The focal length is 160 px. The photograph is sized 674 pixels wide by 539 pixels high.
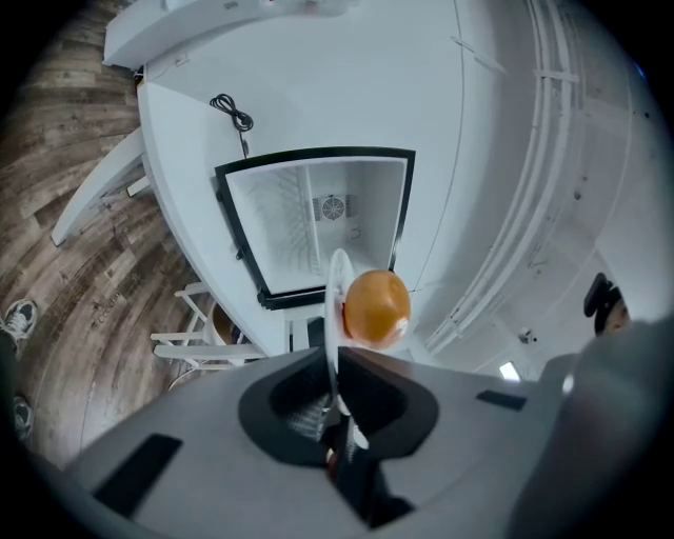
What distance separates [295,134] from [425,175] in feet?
3.11

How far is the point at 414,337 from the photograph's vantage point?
9.448 ft

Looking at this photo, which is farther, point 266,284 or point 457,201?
point 457,201

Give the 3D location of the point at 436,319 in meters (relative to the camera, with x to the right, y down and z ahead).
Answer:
(1.922, 0.951, 2.709)

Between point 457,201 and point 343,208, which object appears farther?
point 457,201

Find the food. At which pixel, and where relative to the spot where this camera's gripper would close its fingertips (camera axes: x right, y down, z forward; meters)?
[376, 304], offset (0.028, -0.022, 0.031)

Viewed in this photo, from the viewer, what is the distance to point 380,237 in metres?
0.54

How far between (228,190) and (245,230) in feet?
0.34

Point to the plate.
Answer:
(338, 300)

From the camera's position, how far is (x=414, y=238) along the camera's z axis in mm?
1347

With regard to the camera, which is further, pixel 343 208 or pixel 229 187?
pixel 343 208

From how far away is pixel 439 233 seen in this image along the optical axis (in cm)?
136.0

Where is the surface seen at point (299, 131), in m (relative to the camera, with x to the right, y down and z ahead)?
(-0.158, -0.590, 0.534)

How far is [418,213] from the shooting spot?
1.18 meters

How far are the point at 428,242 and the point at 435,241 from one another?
0.10 meters

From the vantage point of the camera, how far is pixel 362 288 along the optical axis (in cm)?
14.7

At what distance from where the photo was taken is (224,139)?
0.30 m

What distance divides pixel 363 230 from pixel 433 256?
128.6cm

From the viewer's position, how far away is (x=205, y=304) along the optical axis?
1.01 meters
